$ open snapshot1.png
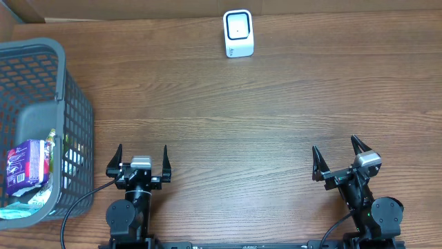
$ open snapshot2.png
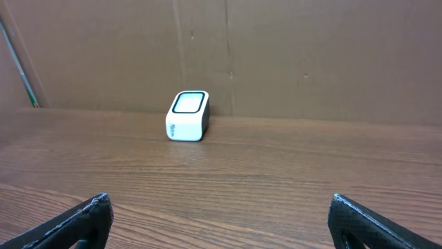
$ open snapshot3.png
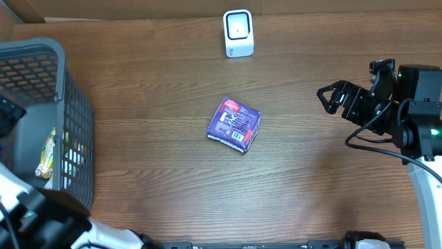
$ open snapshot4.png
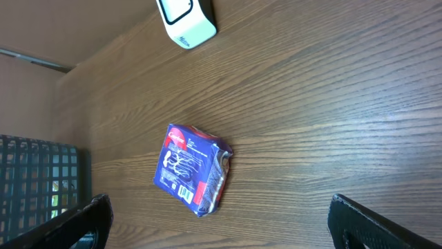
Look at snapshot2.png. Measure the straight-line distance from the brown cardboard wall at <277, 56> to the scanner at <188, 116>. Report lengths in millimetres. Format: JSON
{"result_mm": 268}
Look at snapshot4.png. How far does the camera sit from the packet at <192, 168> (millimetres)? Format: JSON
{"result_mm": 361}
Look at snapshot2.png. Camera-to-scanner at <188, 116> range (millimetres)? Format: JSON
{"result_mm": 525}
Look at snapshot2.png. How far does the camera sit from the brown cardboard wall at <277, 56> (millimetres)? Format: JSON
{"result_mm": 561}
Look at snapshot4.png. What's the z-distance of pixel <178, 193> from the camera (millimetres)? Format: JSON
{"result_mm": 378}
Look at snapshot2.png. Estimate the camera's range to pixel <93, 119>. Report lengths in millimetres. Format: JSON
{"result_mm": 727}
